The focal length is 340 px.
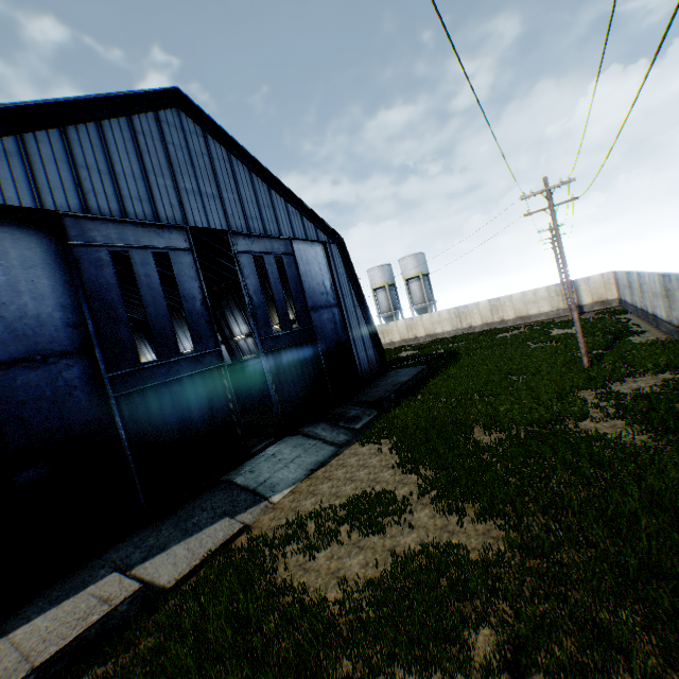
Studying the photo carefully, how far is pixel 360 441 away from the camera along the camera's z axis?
15.5 metres

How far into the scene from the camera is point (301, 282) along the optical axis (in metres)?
20.5

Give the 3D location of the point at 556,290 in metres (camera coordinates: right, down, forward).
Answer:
(23.79, -5.41, 37.22)

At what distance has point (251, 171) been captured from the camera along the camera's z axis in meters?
18.9

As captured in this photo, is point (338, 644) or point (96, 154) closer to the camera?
point (338, 644)

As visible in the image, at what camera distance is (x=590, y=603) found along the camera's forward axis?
17.1 ft

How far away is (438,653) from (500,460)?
20.5 feet

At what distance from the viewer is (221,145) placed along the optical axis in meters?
17.4

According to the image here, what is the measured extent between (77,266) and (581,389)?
65.8 feet

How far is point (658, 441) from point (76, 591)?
633 inches

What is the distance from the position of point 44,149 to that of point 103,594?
520 inches

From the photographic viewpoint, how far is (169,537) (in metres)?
10.3

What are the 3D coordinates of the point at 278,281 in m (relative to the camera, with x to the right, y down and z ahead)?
(-3.39, -3.21, 18.88)

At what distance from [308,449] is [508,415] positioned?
28.0 ft

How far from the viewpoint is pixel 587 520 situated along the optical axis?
7.16m

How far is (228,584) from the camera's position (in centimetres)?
778

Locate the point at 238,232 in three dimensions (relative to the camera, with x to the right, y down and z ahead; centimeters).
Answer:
(-509, -535, 1705)

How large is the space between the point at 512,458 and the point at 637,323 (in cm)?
2317

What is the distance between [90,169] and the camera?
1207cm

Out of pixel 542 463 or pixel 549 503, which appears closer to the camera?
pixel 549 503

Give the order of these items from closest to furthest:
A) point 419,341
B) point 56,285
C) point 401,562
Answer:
point 401,562
point 56,285
point 419,341

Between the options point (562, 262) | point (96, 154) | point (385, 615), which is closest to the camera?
point (385, 615)

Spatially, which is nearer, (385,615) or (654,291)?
(385,615)
